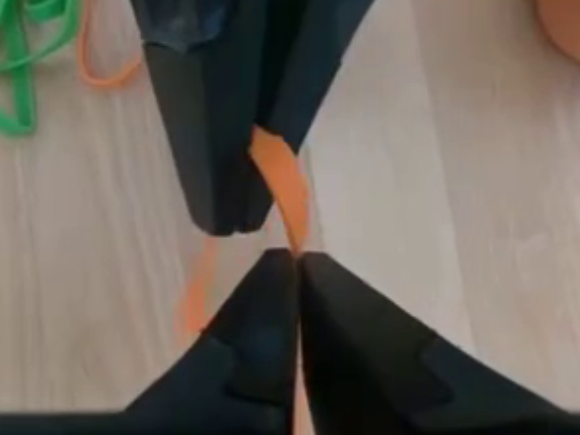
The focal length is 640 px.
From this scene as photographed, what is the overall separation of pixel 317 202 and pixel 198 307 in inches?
2.07

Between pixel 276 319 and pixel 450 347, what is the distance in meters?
0.020

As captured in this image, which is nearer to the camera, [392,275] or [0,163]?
[0,163]

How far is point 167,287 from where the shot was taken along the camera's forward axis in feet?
0.679

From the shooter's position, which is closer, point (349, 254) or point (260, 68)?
point (260, 68)

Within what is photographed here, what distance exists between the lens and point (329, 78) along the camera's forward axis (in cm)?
11.3

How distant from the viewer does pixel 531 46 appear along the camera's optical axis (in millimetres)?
238

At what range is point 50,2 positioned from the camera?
0.198 meters

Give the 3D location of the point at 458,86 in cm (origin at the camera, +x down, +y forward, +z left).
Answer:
(-4.7, 23.1, -6.0)

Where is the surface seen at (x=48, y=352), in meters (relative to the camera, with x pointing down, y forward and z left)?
(0.042, 0.198, 0.076)

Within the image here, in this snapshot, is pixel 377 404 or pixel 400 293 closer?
pixel 377 404

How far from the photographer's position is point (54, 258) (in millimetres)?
200

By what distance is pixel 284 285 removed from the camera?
9.1 centimetres

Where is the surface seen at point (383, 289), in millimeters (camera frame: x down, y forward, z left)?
(24, 223, -31)

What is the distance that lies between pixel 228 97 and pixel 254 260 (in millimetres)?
114

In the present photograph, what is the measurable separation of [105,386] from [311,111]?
12.9 cm

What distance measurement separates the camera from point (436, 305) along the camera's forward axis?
0.226 metres

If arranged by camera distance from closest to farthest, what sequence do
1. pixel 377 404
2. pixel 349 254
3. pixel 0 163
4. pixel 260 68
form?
pixel 377 404 < pixel 260 68 < pixel 0 163 < pixel 349 254

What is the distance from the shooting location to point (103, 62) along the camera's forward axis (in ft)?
0.672

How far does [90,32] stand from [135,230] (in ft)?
0.221

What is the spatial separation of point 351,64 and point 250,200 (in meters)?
0.122

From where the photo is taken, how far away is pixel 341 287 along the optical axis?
0.092 m

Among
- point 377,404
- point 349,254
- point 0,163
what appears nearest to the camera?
point 377,404
